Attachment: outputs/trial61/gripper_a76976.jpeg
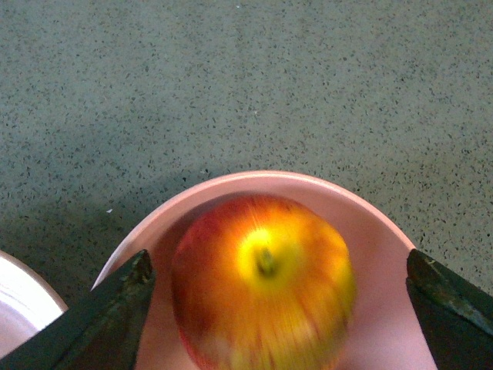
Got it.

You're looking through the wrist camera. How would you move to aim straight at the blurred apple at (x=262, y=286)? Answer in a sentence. In the wrist camera view, aligning the jaws with the blurred apple at (x=262, y=286) takes a move of 0.4 centimeters left and 0.5 centimeters down.
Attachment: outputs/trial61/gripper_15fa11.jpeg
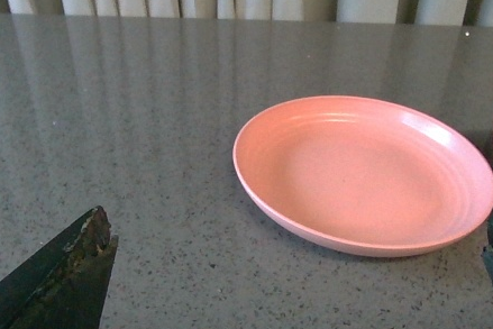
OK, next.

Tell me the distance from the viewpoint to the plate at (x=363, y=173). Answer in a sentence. The plate at (x=363, y=173) lies at roughly 36.4 centimeters from the camera.
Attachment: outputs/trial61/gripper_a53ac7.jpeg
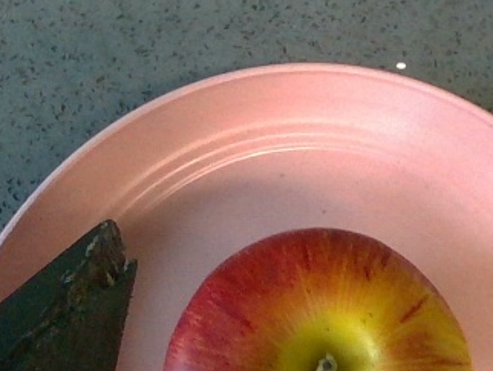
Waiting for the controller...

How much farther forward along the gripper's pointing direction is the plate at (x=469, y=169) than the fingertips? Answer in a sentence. Along the tool axis, the plate at (x=469, y=169) sits beyond the tool tip by 8.9 centimeters.
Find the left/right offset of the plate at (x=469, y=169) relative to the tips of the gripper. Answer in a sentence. The lateral move that lines the hand up with the plate at (x=469, y=169) is 4.3 centimeters right.
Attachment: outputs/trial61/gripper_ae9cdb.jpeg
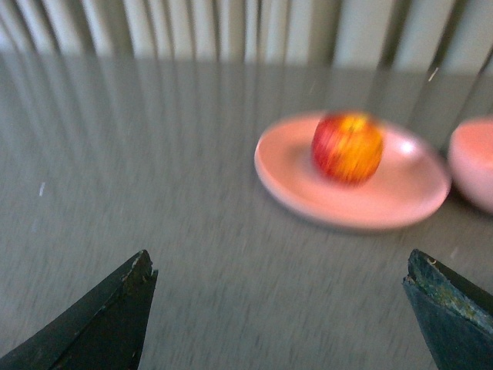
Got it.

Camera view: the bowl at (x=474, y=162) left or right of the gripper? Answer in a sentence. The lateral correction needed for the bowl at (x=474, y=162) is to the right.
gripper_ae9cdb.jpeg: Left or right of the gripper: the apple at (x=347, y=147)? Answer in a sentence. To center on the apple at (x=347, y=147), the arm must translate right.
